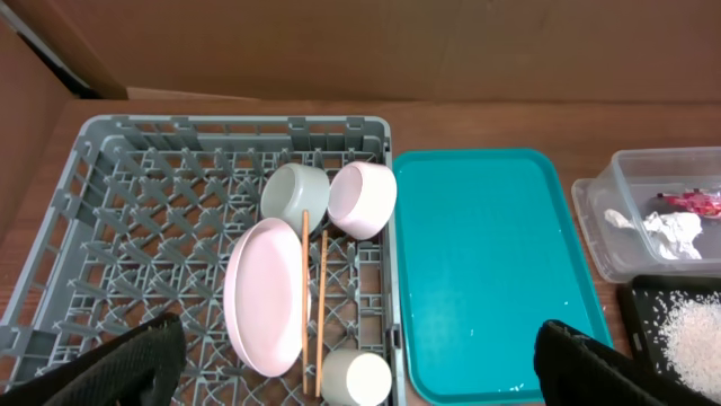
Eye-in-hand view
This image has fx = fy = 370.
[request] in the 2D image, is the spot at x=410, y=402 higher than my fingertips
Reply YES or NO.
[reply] NO.
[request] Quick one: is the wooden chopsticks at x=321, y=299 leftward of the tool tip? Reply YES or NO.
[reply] YES.
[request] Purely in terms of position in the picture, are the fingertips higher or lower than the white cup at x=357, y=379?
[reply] Higher.
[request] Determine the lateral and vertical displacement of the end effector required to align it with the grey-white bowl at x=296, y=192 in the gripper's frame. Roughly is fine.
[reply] 9cm to the left; 13cm down.
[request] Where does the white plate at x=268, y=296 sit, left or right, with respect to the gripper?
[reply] Left.
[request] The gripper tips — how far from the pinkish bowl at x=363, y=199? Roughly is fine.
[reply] 40cm.
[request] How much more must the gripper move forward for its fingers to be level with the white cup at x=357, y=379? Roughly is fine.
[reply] 21cm.
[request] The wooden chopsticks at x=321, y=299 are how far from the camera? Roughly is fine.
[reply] 52cm.
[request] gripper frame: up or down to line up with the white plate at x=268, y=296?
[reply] Down.
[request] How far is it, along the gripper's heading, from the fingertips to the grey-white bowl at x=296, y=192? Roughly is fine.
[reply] 38cm.
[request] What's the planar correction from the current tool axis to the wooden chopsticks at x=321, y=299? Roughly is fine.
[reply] 6cm to the left; 28cm down.
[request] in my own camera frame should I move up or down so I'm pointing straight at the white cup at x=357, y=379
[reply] Down.
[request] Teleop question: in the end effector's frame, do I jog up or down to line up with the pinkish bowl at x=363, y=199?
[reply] Down.
